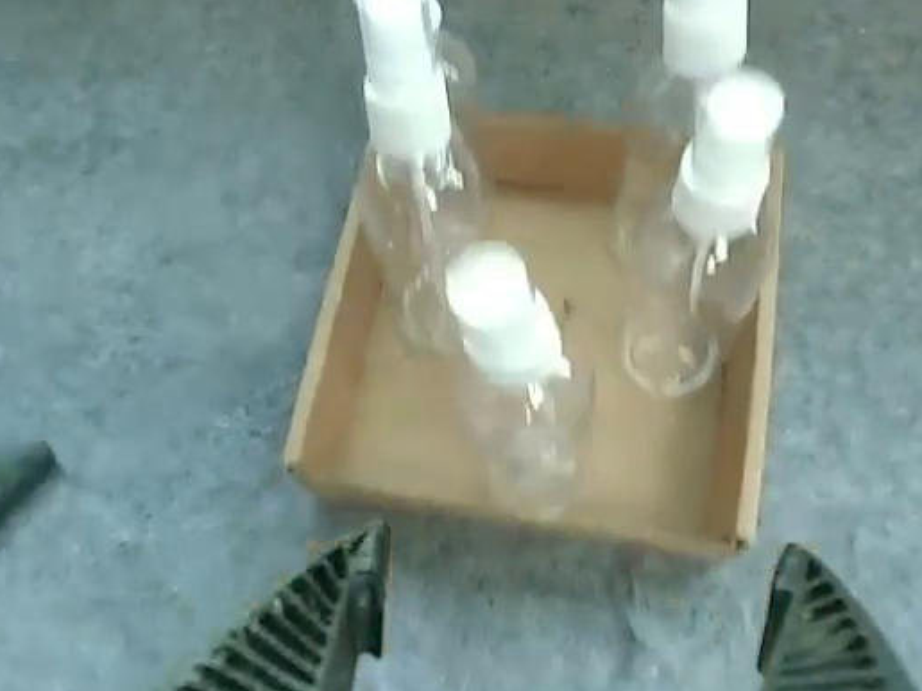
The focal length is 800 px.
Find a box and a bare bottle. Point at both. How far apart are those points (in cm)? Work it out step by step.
Box: pixel (674, 468), depth ~ 29.4 cm
Bare bottle: pixel (423, 187), depth ~ 23.8 cm
Gap across the image ~ 12.4 cm
Depth gap = 29.4 - 23.8 = 5.6 cm
Distance = sqrt(gap across the image**2 + depth gap**2) = sqrt(12.4**2 + 5.6**2) = 13.6 cm
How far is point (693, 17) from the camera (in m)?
0.213
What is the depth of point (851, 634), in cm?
9.9
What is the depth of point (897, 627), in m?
0.268
